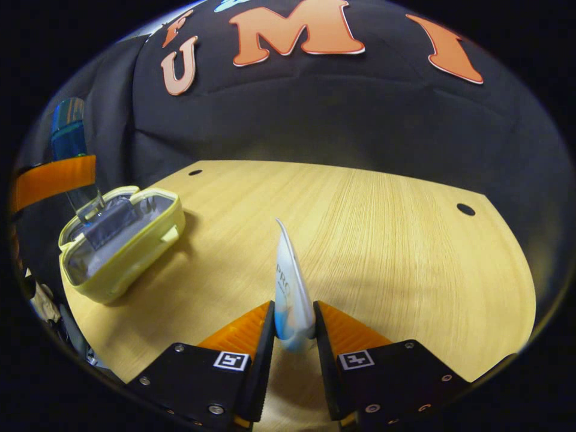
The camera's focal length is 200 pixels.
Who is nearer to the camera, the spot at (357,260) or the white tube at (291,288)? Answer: the white tube at (291,288)
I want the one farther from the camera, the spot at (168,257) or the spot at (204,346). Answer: the spot at (168,257)
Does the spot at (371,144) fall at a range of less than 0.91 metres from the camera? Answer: yes
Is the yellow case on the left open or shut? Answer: The yellow case is open.
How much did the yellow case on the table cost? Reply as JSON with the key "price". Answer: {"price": "can't tell from the photo"}
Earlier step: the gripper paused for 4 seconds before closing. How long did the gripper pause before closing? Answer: It paused for 4 seconds.
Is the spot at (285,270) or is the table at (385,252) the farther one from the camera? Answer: the table at (385,252)
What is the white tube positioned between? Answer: The gripper's two fingers
